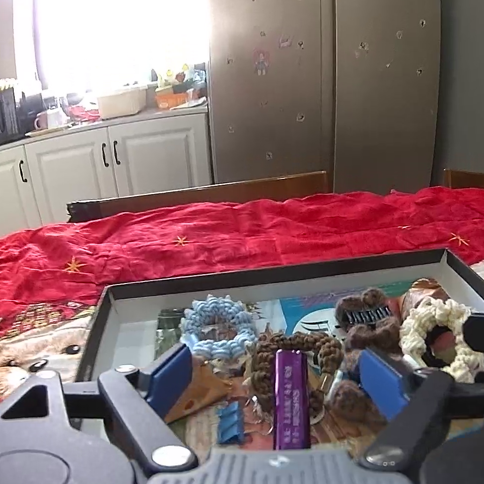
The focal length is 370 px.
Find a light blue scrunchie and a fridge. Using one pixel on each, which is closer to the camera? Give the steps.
Light blue scrunchie: at (209, 310), depth ≈ 27.8 cm
Fridge: at (326, 42), depth ≈ 113.7 cm
Depths: 27.8 < 113.7
Answer: light blue scrunchie
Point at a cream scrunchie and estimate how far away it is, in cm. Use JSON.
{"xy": [432, 313], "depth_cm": 24.2}
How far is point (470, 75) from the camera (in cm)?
116.6
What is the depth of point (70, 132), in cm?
141.0
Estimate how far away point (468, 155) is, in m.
1.297
